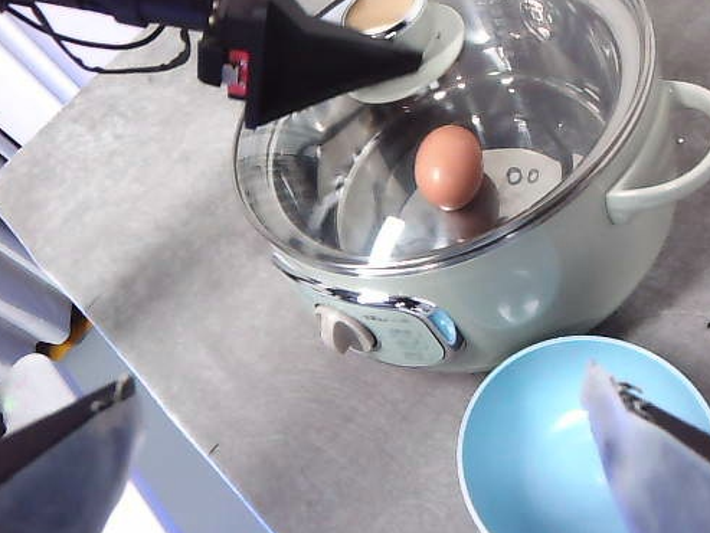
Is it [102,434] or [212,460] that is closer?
[102,434]

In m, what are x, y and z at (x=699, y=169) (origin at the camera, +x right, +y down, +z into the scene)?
(0.150, -0.042, 0.280)

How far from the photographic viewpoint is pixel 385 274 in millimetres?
310

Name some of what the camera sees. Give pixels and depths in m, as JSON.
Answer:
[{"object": "plate", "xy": [573, 460], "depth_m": 0.344}, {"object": "lid", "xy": [532, 42], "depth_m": 0.389}, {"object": "brown egg", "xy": [450, 163], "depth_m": 0.382}, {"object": "steamer", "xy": [546, 271], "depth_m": 0.309}]

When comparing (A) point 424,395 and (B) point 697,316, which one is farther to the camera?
(A) point 424,395

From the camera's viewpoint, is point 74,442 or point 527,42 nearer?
point 74,442

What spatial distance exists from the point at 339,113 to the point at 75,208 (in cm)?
39.3

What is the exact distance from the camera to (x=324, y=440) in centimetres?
42.7

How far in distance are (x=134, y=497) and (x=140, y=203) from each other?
29.8cm

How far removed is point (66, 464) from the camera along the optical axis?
0.100m

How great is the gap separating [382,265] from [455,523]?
161 millimetres

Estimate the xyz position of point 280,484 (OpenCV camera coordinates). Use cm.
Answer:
(-4.8, 14.2, 42.3)

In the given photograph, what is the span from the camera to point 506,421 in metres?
0.348

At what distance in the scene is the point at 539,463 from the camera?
1.146ft

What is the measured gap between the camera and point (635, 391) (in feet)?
1.090

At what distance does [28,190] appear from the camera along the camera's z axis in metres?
0.755

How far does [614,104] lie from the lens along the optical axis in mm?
314

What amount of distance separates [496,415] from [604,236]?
0.359 ft
